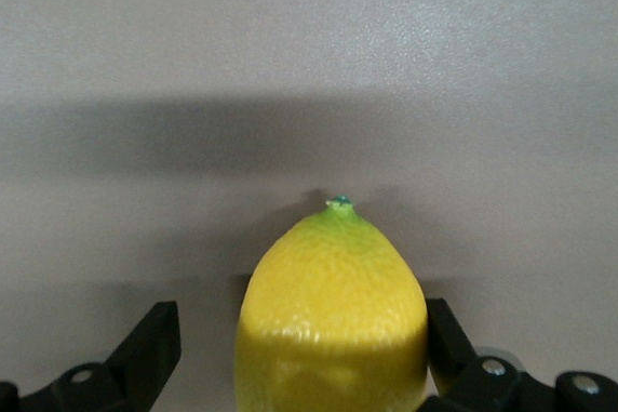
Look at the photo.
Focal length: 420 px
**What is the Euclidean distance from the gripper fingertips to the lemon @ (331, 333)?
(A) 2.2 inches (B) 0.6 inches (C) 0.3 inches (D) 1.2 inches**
A

